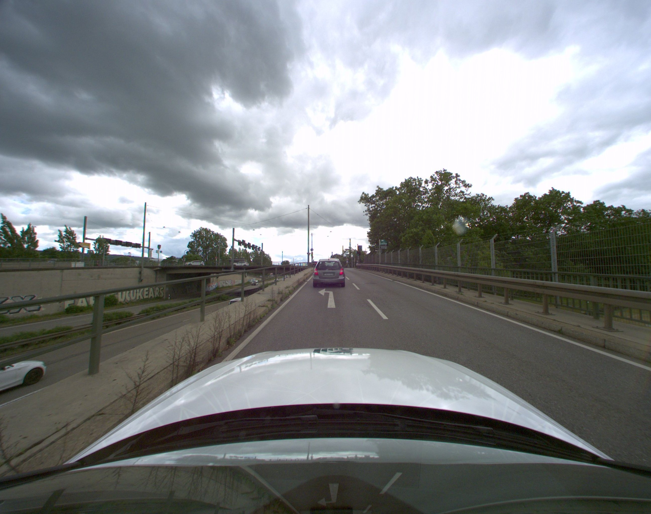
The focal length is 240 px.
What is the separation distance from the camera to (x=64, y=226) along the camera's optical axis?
4355 centimetres

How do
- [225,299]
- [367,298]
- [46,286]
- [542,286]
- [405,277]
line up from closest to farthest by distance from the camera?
1. [542,286]
2. [367,298]
3. [405,277]
4. [46,286]
5. [225,299]

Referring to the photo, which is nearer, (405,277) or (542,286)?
(542,286)

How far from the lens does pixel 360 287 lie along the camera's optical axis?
13058mm

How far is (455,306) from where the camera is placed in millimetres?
7604

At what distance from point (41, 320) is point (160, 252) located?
23016 millimetres

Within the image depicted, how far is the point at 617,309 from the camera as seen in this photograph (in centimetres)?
504

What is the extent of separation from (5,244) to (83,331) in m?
38.6

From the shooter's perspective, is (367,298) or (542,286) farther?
(367,298)

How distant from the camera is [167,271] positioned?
50879 mm

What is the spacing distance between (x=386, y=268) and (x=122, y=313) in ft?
81.7

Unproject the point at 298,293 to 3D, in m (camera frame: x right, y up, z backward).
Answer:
(-1.44, -1.70, -11.06)

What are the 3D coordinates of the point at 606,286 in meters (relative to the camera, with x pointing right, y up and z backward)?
(6.02, -0.66, -5.30)

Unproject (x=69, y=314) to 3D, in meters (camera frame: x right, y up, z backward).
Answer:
(-33.29, -7.45, -31.16)

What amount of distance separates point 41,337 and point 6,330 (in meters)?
12.0

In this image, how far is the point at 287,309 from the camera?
7489mm

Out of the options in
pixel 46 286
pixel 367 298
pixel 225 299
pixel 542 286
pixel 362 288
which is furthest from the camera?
pixel 225 299

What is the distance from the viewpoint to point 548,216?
48.1m

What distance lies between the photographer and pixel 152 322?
2416 cm

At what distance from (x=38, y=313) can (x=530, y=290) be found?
4579 cm

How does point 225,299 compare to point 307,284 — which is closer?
point 307,284

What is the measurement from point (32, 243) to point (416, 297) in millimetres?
55865

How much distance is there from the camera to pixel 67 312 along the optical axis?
104 ft
